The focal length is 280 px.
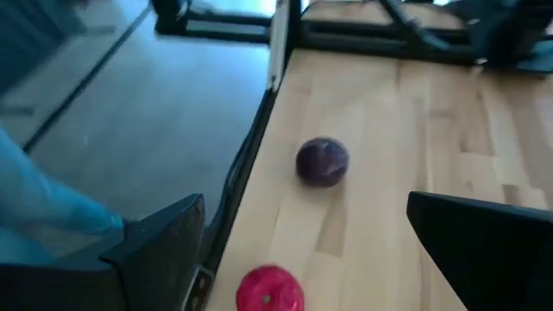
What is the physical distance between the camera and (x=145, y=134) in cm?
158.9

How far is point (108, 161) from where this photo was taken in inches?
59.15

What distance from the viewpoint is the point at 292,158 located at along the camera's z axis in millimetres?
389

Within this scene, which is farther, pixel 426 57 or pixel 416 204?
pixel 426 57

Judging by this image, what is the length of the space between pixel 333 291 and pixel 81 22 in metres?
2.81

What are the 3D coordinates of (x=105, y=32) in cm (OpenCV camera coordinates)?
(-138.1, -98.2, 219.1)

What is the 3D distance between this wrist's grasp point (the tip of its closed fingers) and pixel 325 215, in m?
0.24

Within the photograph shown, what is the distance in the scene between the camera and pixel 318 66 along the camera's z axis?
49.2cm

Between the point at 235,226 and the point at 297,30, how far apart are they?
13.72 inches

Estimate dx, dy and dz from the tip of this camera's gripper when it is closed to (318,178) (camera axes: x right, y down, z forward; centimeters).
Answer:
(3.4, 0.7, 21.8)

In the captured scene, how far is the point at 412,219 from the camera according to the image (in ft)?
0.34

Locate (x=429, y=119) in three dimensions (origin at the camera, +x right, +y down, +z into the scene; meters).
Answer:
(0.222, -0.054, 0.412)

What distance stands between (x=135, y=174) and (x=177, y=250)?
1546 mm

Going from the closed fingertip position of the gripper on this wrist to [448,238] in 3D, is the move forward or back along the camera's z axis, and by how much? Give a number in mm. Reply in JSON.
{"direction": "back", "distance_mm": 25}

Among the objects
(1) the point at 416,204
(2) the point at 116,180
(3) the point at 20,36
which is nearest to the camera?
(1) the point at 416,204

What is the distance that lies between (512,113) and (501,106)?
0.057 ft

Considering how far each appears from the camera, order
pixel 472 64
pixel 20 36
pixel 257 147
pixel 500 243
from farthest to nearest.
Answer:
pixel 20 36 > pixel 472 64 > pixel 257 147 > pixel 500 243

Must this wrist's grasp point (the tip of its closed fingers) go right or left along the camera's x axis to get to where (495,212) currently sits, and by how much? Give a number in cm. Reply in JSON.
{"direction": "right", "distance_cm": 4.8}

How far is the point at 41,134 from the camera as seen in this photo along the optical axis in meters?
1.64

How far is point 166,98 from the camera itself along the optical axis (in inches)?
68.38

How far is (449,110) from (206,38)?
1.491ft

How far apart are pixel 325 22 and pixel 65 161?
1640 mm

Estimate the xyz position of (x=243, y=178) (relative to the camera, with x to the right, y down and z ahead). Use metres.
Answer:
(-0.049, 0.029, 0.373)

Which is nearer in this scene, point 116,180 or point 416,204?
point 416,204

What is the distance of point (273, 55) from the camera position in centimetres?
45.2

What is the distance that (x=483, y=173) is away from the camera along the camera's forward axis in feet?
1.18

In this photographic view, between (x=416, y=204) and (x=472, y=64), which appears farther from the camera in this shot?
(x=472, y=64)
